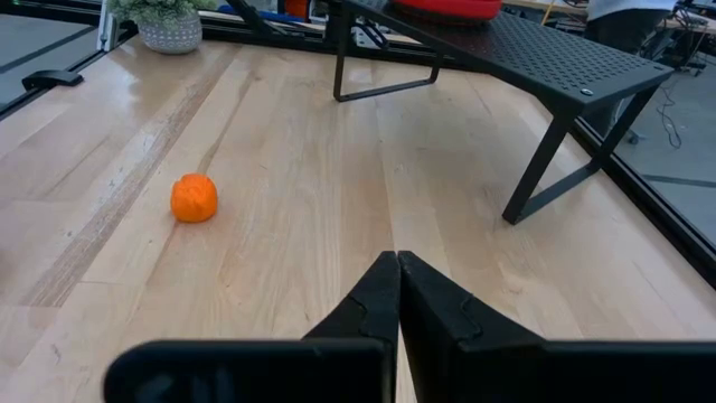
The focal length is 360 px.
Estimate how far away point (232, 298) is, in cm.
26.1
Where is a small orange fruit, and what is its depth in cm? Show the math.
Pixel: (195, 199)
Edge pixels: (194, 174), (194, 222)
Size in pixels = 222 - 174 = 48 px
Actual size ~ 4.2 cm
Depth = focal length * actual size / size in pixels = 360 * 4.2 / 48 = 31.5 cm
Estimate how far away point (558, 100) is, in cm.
28.8
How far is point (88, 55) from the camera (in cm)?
54.1
